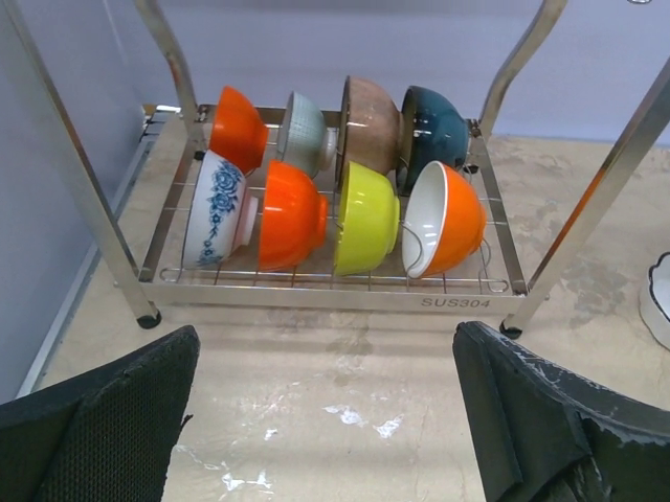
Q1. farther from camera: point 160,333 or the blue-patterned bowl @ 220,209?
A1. point 160,333

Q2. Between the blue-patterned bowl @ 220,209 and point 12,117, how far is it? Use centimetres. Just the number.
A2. 23.1

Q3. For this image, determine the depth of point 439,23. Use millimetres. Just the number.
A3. 602

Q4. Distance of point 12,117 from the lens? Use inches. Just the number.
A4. 17.5

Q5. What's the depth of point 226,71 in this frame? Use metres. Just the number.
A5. 0.671

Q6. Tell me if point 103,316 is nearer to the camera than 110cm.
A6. yes

